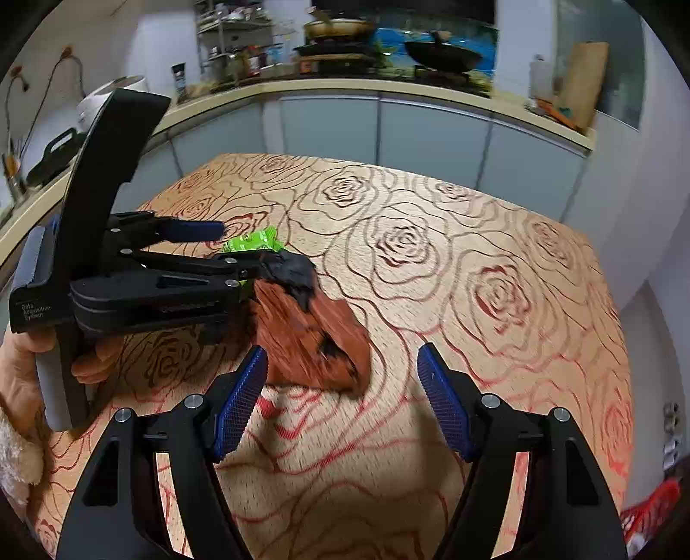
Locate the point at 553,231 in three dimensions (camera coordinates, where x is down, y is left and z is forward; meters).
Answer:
(-0.065, -0.269, 0.255)

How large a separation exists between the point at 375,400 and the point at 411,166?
33.73 inches

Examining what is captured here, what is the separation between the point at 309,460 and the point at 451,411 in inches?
3.32

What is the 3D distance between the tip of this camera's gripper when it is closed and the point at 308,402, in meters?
0.040

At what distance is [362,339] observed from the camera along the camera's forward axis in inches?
5.17

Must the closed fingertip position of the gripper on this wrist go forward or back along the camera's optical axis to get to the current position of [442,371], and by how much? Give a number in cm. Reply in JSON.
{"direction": "back", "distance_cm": 3.5}

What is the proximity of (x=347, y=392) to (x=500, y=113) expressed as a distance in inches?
34.65

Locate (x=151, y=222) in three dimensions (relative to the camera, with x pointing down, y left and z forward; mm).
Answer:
(-43, 135, 148)

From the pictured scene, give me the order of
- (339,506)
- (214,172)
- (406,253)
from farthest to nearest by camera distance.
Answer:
1. (214,172)
2. (406,253)
3. (339,506)

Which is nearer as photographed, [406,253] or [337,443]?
[337,443]

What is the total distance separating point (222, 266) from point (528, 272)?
0.832 ft

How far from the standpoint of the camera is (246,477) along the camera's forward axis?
0.107 m

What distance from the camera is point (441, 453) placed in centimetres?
11.5

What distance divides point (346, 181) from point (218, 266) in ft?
0.783

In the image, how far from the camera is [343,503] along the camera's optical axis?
99 millimetres

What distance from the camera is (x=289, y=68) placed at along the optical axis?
36.79 inches

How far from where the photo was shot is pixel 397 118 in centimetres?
72.3

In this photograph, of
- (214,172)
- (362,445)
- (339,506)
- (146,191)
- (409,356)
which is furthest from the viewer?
(146,191)

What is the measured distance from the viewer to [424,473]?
0.108 m

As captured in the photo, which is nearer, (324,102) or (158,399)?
(158,399)

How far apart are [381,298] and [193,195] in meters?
0.310

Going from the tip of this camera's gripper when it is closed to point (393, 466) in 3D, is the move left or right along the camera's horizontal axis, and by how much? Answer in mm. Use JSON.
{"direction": "right", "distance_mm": 25}

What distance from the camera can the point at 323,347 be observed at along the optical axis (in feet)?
0.403

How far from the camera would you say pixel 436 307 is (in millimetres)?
185

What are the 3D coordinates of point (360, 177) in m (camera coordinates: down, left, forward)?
(-0.138, -0.023, 0.330)

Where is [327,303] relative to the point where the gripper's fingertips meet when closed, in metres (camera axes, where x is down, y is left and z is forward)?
(-0.026, 0.009, 0.007)

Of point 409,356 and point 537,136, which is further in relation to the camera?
point 537,136
